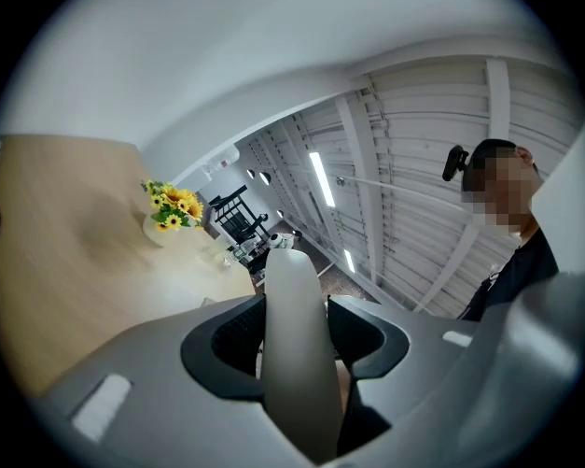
Is the handset at x=297, y=349 less than 17 cm from the camera? Return a boolean.
true

Estimate the distance between the camera and the point at x=355, y=323. [centimeters] No need to be exact.
Close to 6 cm.

How much distance separates the camera from the point at x=396, y=214? [centimeters] No need to be exact.
I'd estimate 220 cm.

Estimate depth: the point at x=339, y=239. [centimeters] No need to be exact.
Maybe 480 cm.

How far does the point at x=213, y=143 lie from the point of view of this shot? [centimeters] No need to be exact.
80 cm, roughly.

How far away does the point at x=204, y=344 sit from the point where this was shot? [centimeters] No need to be exact.
About 4 cm.

What distance is the point at x=177, y=227 from the camera at? [centimeters] No need to be exact.
30 cm, roughly.

